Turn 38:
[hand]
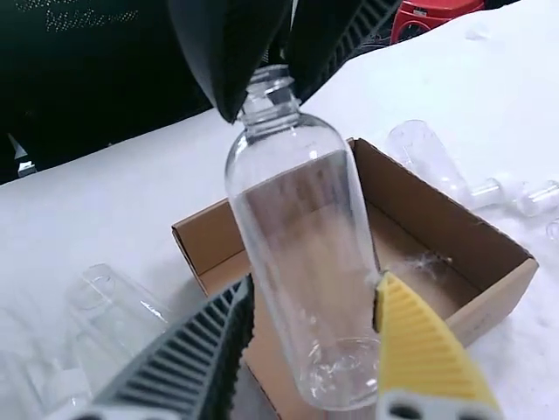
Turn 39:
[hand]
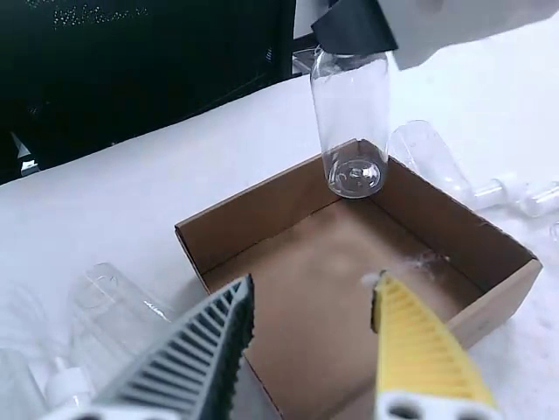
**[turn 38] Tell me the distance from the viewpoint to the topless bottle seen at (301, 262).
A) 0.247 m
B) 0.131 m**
B) 0.131 m

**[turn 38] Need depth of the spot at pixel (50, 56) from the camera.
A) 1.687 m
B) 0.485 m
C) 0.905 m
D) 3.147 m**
B) 0.485 m

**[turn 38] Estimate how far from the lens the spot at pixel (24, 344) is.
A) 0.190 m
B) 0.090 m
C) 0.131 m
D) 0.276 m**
D) 0.276 m

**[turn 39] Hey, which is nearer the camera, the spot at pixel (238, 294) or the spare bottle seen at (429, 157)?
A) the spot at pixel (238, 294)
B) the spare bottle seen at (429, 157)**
A) the spot at pixel (238, 294)

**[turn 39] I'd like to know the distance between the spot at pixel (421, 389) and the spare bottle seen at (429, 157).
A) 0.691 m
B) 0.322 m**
B) 0.322 m

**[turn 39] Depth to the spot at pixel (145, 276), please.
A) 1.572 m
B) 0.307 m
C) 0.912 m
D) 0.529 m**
B) 0.307 m

